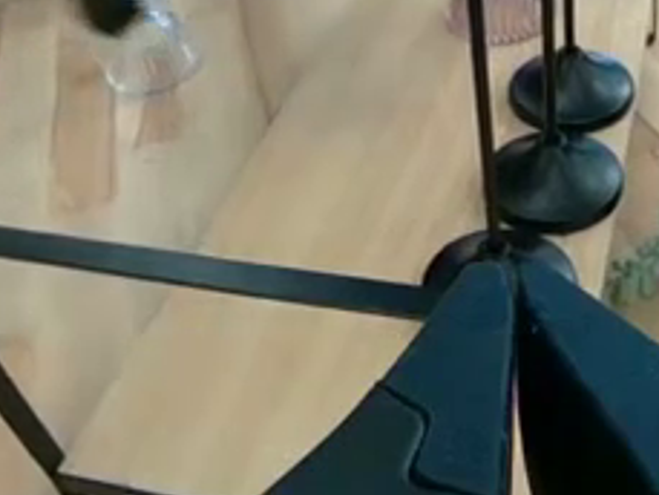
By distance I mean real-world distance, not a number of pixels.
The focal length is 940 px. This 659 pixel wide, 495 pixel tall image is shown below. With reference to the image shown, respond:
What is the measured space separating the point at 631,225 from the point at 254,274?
0.298 metres

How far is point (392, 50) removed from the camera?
568mm

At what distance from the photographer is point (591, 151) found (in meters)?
0.450

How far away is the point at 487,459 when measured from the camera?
0.064m

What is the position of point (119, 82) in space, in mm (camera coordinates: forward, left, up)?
(670, 145, 117)

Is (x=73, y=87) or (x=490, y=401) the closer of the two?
(x=490, y=401)

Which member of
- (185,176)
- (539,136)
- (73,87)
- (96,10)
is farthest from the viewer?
(73,87)

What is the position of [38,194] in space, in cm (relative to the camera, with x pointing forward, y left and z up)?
(59.7, 17.6, 3.4)

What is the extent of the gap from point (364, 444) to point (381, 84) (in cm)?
49.0

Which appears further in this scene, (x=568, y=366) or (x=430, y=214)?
(x=430, y=214)

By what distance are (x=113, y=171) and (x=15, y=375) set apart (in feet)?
0.514

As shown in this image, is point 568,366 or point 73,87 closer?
point 568,366

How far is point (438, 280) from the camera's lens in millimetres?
420

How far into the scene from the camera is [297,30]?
685 millimetres

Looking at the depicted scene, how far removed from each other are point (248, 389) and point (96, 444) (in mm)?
63

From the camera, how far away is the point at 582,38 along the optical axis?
23.63 inches

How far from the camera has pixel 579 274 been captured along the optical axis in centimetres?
41.1

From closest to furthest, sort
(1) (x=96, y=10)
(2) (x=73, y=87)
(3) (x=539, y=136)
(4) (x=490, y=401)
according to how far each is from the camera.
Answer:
(4) (x=490, y=401) < (1) (x=96, y=10) < (3) (x=539, y=136) < (2) (x=73, y=87)

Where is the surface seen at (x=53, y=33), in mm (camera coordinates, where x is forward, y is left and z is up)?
(740, 211, 167)

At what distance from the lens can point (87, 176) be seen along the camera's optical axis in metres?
0.601

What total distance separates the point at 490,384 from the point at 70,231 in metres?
0.522

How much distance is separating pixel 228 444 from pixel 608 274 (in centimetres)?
20.2

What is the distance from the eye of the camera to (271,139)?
52.4 cm
